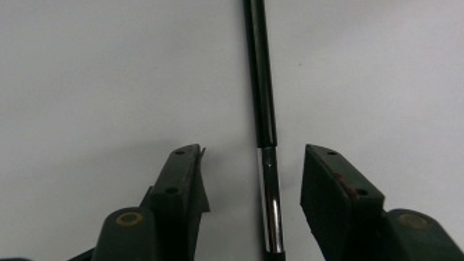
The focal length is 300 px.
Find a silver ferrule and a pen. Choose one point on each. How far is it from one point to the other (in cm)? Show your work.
Silver ferrule: pixel (266, 152), depth ≈ 11.3 cm
Pen: pixel (269, 172), depth ≈ 11.4 cm
Gap in the image plane ≈ 0.7 cm
Depth gap = 11.4 − 11.3 = 0.1 cm
Total distance = √(gap in the image plane² + depth gap²) = √(0.7² + 0.1²) = 0.7 cm
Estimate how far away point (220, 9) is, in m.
0.108
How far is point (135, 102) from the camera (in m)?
0.108
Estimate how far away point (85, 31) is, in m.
0.103
